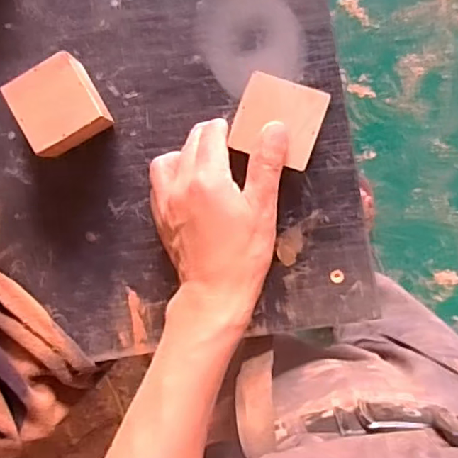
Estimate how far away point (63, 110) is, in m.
0.42
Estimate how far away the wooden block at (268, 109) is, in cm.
41.2
